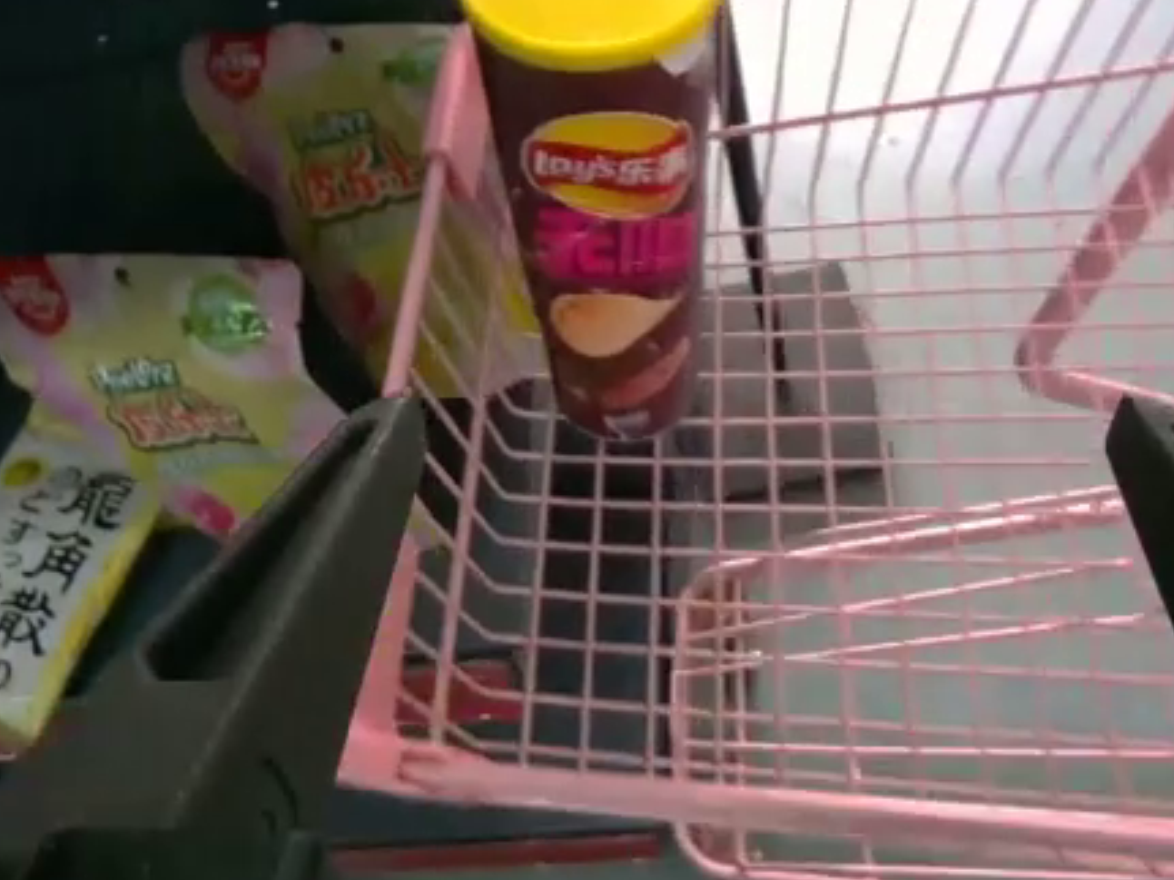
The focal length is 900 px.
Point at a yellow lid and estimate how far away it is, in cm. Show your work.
Location: (573, 14)
Opposite edges: (469, 16), (709, 16)
Size in the image = 709 − 469 = 240 px
True size ≈ 6.3 cm
Depth = focal length × true size ÷ size in the image = 900 × 6.3 ÷ 240 = 23.6 cm
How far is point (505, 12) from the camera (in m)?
0.24
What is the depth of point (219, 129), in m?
0.46
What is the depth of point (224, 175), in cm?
54.4
